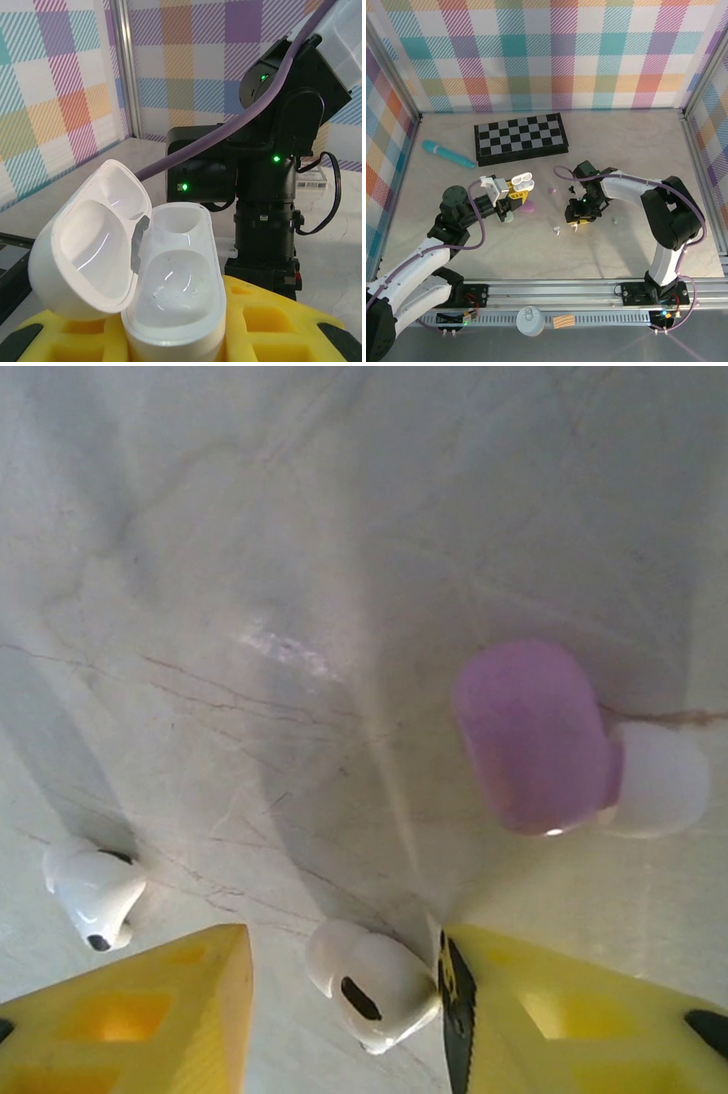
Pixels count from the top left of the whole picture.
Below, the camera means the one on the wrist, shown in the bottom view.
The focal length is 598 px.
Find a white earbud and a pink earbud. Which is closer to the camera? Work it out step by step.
White earbud: at (372, 980), depth ≈ 9.0 cm
Pink earbud: at (534, 735), depth ≈ 5.8 cm
Comparison: 5.8 < 9.0
Closer to the camera: pink earbud
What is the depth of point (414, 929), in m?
0.096
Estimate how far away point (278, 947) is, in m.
0.115
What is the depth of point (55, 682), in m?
0.107
